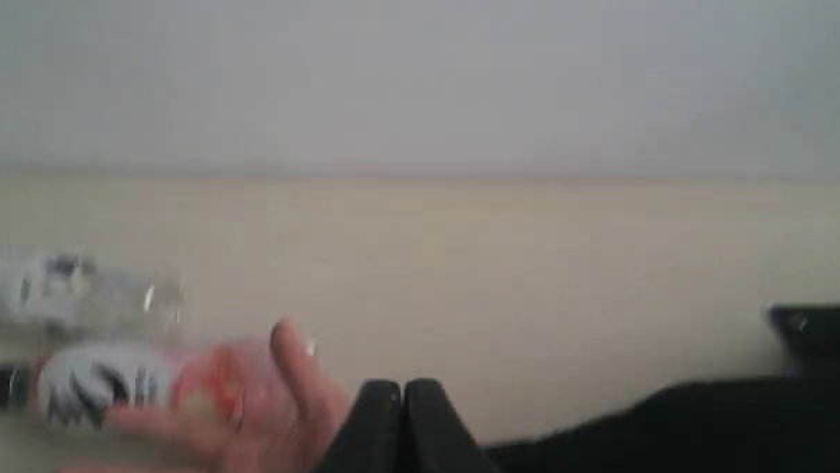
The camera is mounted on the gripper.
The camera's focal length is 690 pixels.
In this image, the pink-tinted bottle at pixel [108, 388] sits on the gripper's left.
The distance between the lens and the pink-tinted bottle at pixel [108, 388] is 42.1 centimeters.
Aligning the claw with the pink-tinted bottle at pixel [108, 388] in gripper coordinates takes 17.5 centimeters to the left and 15.8 centimeters down.
